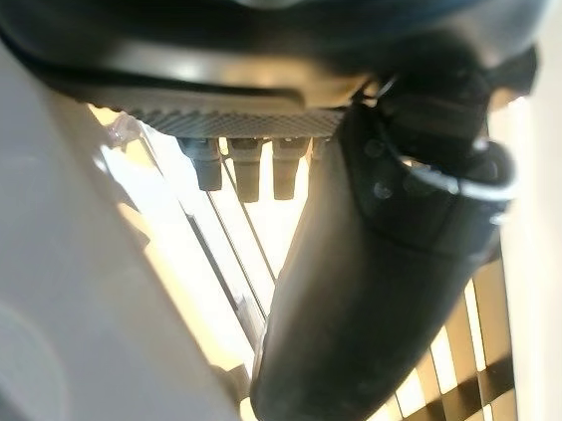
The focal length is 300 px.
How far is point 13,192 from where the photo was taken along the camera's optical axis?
0.226 ft

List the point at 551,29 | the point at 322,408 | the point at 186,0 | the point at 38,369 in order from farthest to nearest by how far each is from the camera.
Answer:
the point at 551,29, the point at 38,369, the point at 322,408, the point at 186,0

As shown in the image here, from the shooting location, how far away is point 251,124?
0.250 feet

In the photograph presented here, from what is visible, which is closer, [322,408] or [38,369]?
[322,408]

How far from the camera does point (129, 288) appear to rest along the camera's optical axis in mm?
88

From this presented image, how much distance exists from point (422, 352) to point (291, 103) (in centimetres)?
6.1

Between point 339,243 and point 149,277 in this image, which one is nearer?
point 339,243

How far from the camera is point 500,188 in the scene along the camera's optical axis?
0.051 meters

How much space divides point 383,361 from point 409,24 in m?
0.062

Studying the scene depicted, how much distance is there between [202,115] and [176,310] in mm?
57

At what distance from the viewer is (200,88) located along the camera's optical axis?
0.210ft

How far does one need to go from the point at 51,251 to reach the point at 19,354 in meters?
0.076

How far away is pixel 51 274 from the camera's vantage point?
0.270ft

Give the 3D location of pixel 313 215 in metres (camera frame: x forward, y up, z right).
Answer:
(0.060, -0.001, 0.006)

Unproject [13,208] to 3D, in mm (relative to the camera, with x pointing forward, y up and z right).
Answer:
(70, 0, -62)

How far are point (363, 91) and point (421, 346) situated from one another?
53mm

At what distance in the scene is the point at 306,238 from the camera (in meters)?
0.062

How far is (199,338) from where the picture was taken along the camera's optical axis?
0.100 metres

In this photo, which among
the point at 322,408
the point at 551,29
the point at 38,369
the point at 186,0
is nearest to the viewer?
the point at 186,0

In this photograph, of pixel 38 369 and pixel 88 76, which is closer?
pixel 88 76

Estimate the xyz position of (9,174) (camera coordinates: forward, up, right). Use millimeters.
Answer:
(66, 8, -59)

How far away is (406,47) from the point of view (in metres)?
0.051

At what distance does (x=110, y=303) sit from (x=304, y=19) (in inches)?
3.79
